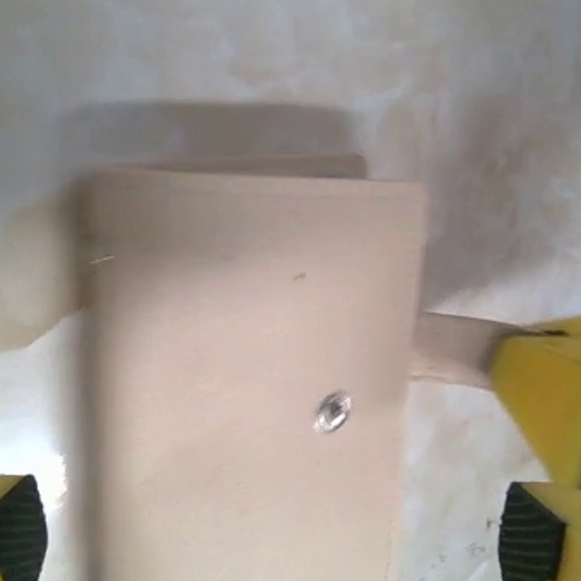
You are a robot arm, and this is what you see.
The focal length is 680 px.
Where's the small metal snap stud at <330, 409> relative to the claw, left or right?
right
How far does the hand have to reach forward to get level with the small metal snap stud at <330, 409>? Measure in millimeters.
53mm
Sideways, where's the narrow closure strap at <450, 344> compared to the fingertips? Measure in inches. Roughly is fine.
right by 2in
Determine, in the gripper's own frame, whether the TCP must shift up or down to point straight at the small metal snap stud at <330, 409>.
down
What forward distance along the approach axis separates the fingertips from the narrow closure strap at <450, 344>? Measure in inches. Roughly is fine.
4in
